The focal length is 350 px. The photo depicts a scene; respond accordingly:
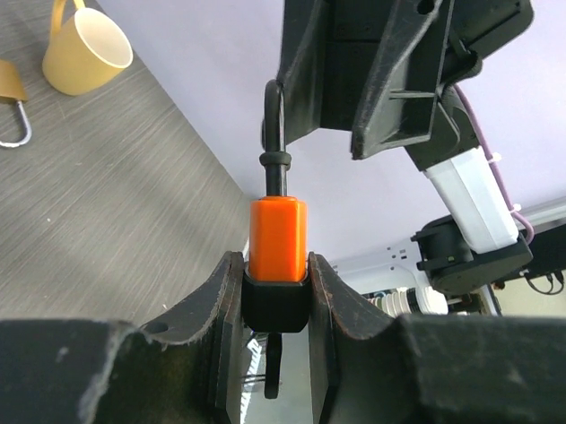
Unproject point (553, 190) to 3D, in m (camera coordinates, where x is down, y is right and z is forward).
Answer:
(-0.045, 0.570, 0.730)

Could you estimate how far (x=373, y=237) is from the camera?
0.908m

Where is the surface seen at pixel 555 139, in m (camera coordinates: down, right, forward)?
(-0.139, 0.521, 0.662)

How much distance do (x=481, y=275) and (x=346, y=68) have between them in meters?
0.367

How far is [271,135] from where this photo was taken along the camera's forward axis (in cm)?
12.6

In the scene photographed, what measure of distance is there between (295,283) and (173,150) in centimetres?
59.6

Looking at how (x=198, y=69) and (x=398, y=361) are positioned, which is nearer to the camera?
(x=398, y=361)

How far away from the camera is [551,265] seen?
2.695 feet

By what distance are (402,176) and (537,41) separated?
0.326 m

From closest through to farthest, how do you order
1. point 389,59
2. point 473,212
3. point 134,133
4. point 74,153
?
point 389,59 < point 473,212 < point 74,153 < point 134,133

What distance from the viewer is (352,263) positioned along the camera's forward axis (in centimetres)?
54.0

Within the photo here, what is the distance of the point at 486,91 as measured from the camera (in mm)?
632

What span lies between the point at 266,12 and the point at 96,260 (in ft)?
1.637

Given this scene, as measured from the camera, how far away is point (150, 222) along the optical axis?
0.550 metres

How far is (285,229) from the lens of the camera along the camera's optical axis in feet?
0.380

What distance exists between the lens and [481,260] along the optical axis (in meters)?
0.429

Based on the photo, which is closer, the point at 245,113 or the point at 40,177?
the point at 40,177

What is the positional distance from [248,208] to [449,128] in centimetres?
55.5

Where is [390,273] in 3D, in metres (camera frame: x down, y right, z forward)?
(0.088, 0.154, 0.501)

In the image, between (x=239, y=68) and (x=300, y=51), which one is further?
(x=239, y=68)

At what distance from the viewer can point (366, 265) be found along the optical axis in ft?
1.718

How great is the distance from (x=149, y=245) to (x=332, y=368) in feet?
1.679

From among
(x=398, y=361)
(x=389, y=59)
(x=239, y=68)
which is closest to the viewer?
(x=398, y=361)
